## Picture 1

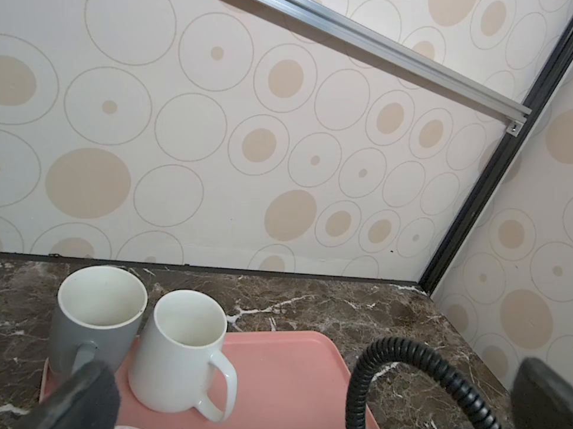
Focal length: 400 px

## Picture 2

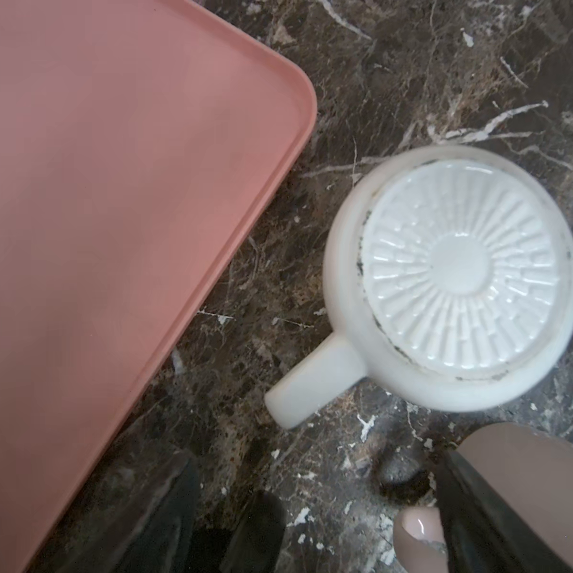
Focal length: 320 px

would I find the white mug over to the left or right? right
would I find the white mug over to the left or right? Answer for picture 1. left
